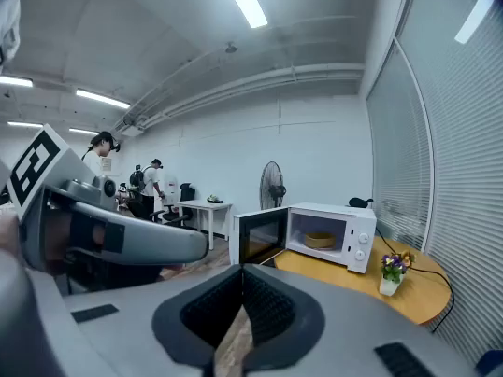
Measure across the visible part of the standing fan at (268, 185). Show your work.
True span ≈ 31.0 cm
Edge pixels: (260, 185), (283, 185)
Span in pixels = 283 - 260 = 23 px
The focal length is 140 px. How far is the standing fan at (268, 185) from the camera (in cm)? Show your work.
Distance from the camera = focal length × true span / span in pixels = 140 × 31.0 / 23 = 188.7 cm
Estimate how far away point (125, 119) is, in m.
3.089
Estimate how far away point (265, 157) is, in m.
2.308
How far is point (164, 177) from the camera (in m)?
3.126
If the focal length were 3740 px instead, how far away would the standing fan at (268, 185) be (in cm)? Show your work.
Distance from the camera = focal length × true span / span in pixels = 3740 × 31.0 / 23 = 5040.9 cm
